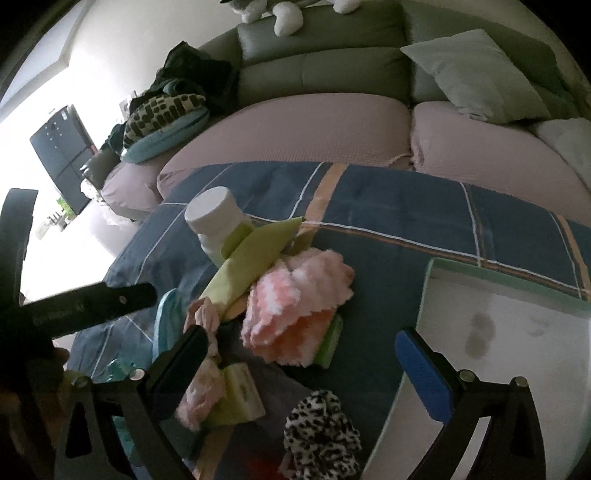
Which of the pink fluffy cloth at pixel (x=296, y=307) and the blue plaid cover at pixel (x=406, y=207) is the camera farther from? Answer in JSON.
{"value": "blue plaid cover"}
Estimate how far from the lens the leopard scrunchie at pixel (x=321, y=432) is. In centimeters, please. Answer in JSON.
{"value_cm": 11.8}
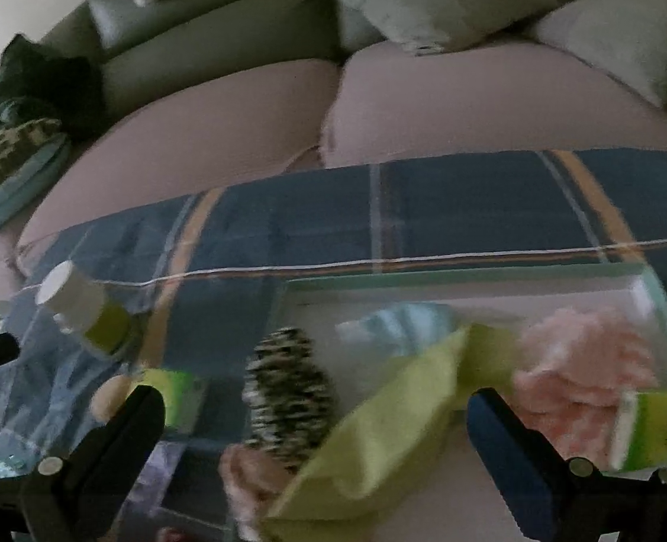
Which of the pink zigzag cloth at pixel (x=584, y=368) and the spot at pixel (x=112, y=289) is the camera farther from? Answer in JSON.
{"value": "spot at pixel (x=112, y=289)"}
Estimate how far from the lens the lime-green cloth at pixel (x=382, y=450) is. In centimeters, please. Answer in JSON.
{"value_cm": 16.9}
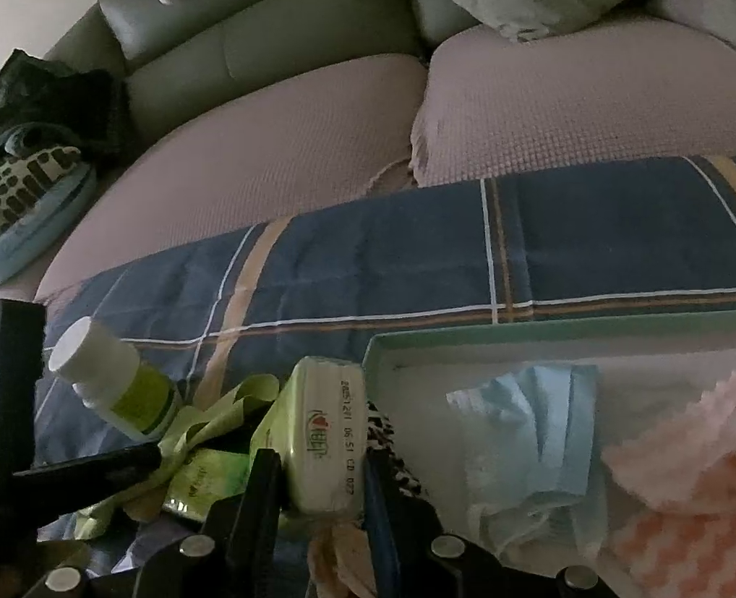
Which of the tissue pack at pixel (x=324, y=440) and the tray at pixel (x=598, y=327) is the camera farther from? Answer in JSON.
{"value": "tray"}
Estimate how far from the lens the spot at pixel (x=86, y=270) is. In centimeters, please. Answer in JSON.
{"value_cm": 62.8}
